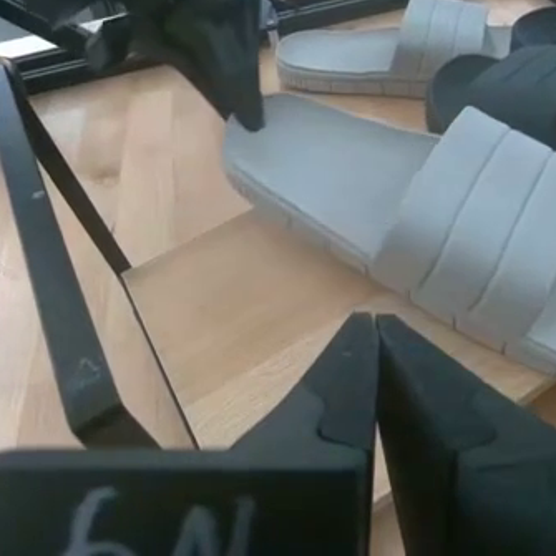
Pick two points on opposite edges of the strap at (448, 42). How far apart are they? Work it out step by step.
Actual size: about 7.1 cm
Endpoints: (400, 31), (481, 50)
Apparent size = sqrt((481 - 400)^2 + (50 - 31)^2) = 83 px
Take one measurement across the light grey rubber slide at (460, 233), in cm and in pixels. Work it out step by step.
Actual size: about 9.3 cm
Endpoints: (423, 307), (513, 129)
Apparent size = sqrt((513 - 423)^2 + (307 - 129)^2) = 199 px
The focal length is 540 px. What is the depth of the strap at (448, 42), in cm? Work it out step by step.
Distance from the camera = focal length * actual size / apparent size = 540 * 7.1 / 83 = 46.2 cm
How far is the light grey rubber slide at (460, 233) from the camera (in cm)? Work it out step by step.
Distance from the camera = focal length * actual size / apparent size = 540 * 9.3 / 199 = 25.2 cm
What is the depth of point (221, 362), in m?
0.269
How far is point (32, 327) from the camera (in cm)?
36.4
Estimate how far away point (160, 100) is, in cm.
56.0
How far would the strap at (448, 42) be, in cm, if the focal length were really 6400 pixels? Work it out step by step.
Distance from the camera = focal length * actual size / apparent size = 6400 * 7.1 / 83 = 547.5 cm
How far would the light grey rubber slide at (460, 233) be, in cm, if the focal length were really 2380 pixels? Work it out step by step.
Distance from the camera = focal length * actual size / apparent size = 2380 * 9.3 / 199 = 111.2 cm
